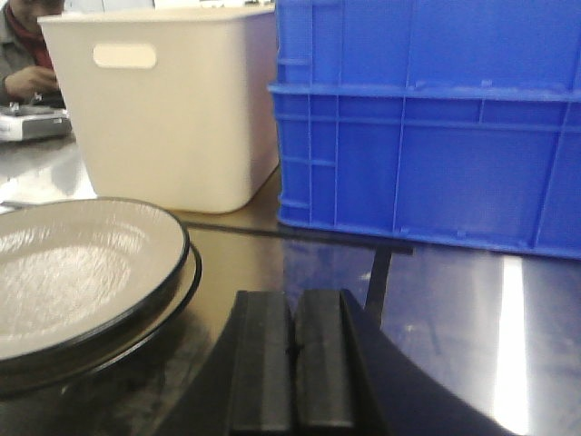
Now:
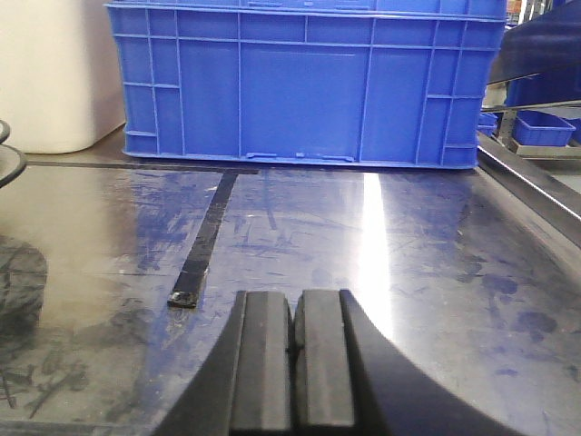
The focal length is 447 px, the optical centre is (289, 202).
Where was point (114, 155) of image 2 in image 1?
[268, 220]
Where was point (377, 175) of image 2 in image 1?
[554, 265]
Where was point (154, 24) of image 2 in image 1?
[315, 107]
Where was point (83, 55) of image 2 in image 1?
[245, 126]
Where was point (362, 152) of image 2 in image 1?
[539, 237]
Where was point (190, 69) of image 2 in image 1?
[348, 147]
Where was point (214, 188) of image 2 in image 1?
[369, 278]
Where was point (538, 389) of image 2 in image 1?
out of view
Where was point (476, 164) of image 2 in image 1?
out of view
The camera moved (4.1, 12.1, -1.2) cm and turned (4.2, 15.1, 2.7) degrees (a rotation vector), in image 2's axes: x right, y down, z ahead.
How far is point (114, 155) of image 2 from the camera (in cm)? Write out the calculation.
Same point in image 1: (268, 220)
Lens distortion: small
With the camera's turn undone = (268, 220) rotated by (-4.2, -15.1, -2.7) degrees = (147, 259)
Disparity in y = 259 - 155 = 104 px
Pixels from centre = 259 - 202 = 57 px
Depth = (focal length * move down - pixels from centre * move ahead) / disparity = (447 * 12.1 - 57 * (-1.2)) / 104 = (5408.7 - (-68.4)) / 104 = 5477.1 / 104 = 52.7 cm
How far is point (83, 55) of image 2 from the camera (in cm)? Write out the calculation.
Same point in image 1: (245, 126)
Lens distortion: small
With the camera's turn undone = (245, 126) rotated by (-4.2, -15.1, -2.7) degrees = (118, 161)
Disparity in y = 161 - 55 = 106 px
Pixels from centre = 161 - 202 = -41 px
Depth = (focal length * move down - pixels from centre * move ahead) / disparity = (447 * 12.1 - (-41) * (-1.2)) / 106 = (5408.7 - 49.2) / 106 = 5359.5 / 106 = 50.6 cm
